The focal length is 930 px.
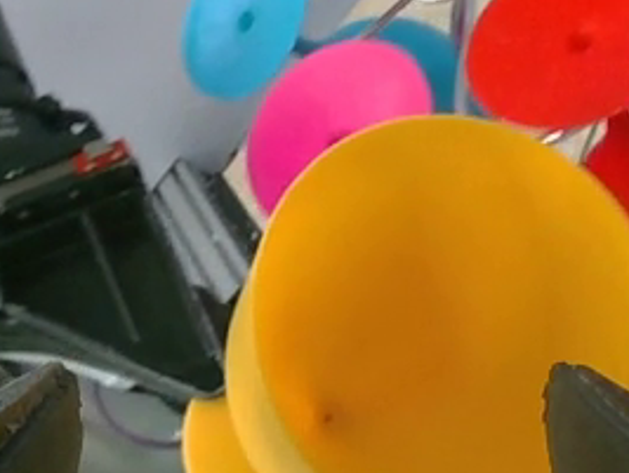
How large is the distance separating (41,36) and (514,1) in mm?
633

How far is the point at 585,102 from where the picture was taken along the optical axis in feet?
0.874

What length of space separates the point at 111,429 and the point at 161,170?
0.899ft

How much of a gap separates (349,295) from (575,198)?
0.167 ft

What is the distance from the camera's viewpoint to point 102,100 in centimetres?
90.7

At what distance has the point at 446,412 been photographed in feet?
0.625

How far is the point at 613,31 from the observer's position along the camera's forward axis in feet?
0.899

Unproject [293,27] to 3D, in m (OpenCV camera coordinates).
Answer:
(-0.009, -0.088, 0.389)

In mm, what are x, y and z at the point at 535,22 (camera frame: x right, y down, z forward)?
(71, -68, 293)

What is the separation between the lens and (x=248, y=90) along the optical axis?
0.408 m

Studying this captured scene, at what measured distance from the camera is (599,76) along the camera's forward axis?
10.57 inches

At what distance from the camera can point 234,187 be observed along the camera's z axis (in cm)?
92.7

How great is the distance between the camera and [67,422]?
140mm

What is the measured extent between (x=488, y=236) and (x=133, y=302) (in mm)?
162

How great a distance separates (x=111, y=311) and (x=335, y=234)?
15.1 cm

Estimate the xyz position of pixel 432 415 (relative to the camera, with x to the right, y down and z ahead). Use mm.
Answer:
(25, 37, 191)

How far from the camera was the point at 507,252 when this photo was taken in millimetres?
195

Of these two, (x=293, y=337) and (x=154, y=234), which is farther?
(x=154, y=234)

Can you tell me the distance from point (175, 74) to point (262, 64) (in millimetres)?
540

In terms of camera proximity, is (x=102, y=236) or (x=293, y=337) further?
(x=102, y=236)
